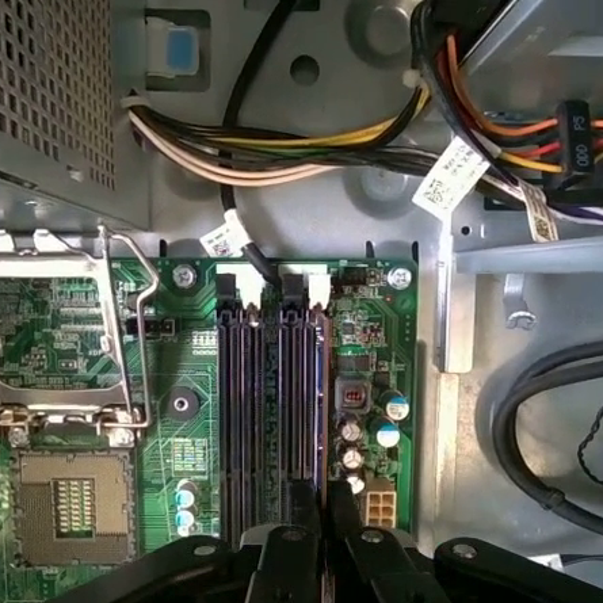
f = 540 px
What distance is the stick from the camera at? 16.7 centimeters or so.
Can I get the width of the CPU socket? Around 4.0 centimeters across.
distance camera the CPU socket Close to 18.5 centimeters.
